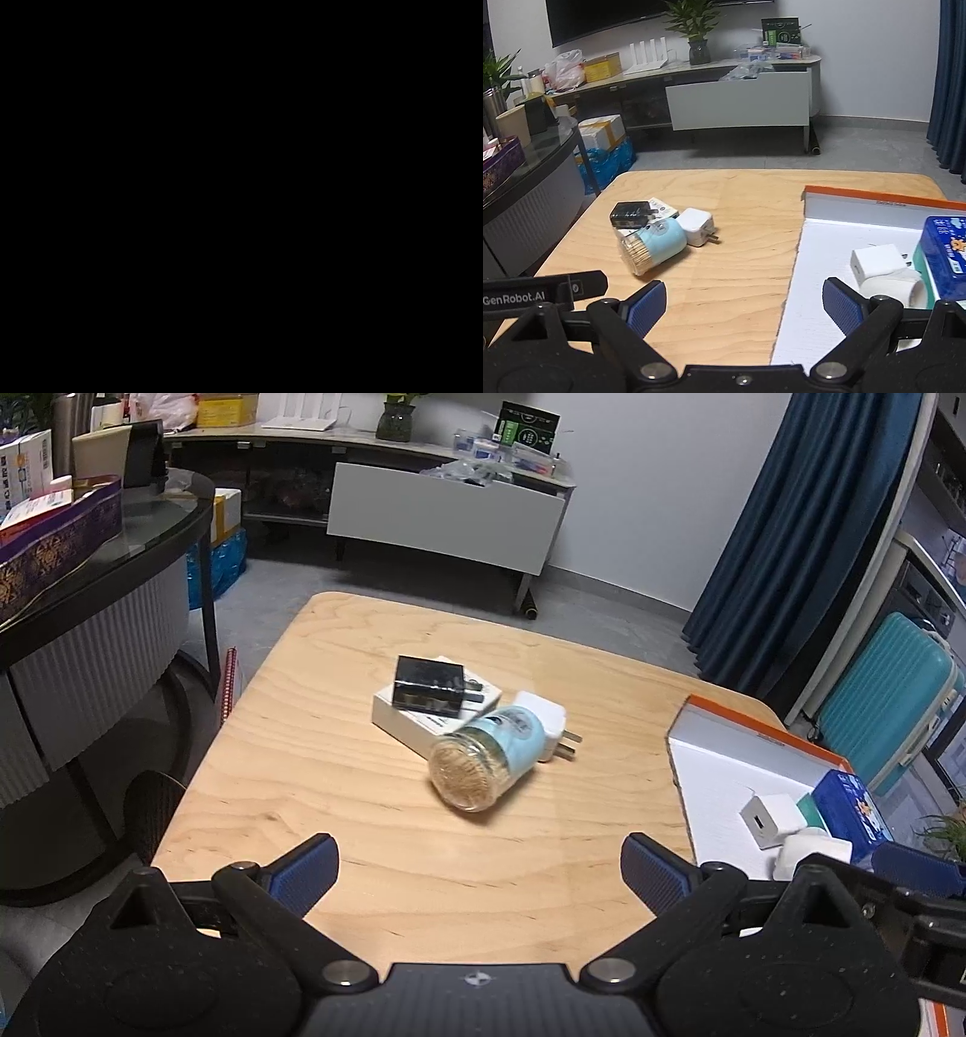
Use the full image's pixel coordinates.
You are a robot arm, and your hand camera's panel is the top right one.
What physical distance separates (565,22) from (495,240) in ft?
4.912

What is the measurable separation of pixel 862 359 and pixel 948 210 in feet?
1.058

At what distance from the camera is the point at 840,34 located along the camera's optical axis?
1258mm

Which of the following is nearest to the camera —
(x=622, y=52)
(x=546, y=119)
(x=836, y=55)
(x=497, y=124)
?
(x=497, y=124)

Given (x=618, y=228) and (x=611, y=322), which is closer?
(x=611, y=322)

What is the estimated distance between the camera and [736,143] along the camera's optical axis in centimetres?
148.1

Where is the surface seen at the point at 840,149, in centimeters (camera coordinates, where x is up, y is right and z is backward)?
(22.7, 54.6, -132.8)

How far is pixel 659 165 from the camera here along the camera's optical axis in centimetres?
139.7

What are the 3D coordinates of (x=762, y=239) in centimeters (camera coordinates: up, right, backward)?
(-5.0, 4.4, -34.5)

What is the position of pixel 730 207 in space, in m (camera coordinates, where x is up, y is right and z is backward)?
(-0.015, 0.008, -0.408)

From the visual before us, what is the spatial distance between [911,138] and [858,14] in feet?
2.354

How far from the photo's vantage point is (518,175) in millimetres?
487

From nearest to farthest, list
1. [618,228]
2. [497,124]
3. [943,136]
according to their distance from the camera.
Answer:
[618,228]
[497,124]
[943,136]

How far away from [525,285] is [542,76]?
1.733m

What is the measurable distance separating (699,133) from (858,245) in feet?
4.650

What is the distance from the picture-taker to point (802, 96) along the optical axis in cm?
107.8

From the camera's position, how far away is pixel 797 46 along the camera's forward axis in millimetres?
1213

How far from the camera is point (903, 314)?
78mm

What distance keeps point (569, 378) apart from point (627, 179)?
19.77 inches

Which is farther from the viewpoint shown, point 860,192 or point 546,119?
point 546,119

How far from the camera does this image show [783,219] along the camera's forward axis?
37.2 centimetres

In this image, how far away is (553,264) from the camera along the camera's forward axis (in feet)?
1.151

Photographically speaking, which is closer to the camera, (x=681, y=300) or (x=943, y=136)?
(x=681, y=300)
